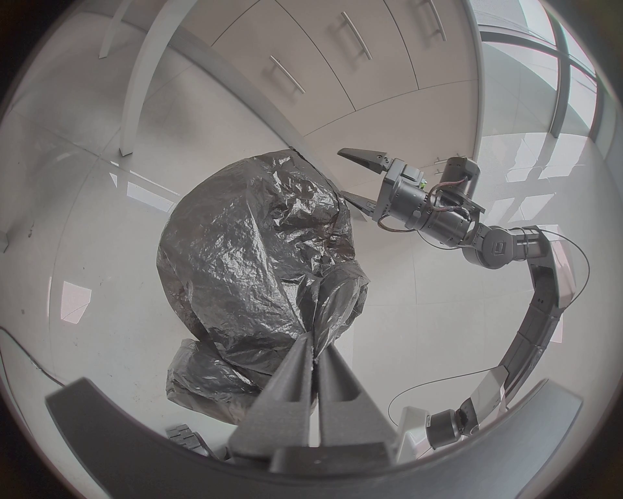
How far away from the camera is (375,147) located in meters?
0.590

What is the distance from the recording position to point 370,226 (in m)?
1.165

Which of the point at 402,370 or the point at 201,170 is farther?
the point at 402,370

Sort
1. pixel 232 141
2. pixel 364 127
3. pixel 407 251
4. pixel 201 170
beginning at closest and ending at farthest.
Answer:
pixel 201 170 < pixel 232 141 < pixel 364 127 < pixel 407 251

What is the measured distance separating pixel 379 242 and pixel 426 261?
0.330 meters

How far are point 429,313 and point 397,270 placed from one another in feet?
1.036

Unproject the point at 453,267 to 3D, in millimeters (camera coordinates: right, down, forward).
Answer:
(809, 98, 776)

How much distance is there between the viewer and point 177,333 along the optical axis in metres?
0.269

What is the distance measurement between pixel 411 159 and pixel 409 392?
3.942 feet

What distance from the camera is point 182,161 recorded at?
0.314 meters

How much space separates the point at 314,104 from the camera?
1.473 ft

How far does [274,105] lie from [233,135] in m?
0.178

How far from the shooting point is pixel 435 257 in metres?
0.854

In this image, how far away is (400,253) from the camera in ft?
3.234

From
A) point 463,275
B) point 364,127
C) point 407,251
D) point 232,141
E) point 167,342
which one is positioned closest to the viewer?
point 167,342

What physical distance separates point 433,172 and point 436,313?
0.737 meters

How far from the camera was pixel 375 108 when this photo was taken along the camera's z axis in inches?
17.23

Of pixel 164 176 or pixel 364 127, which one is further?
pixel 364 127

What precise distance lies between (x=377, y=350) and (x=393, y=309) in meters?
0.267

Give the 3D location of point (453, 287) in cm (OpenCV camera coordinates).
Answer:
(79.1, 21.0, 74.8)

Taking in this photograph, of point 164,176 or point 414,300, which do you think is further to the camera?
point 414,300

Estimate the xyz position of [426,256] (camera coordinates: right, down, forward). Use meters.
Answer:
(0.693, 0.038, 0.884)

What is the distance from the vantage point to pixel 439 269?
2.697ft
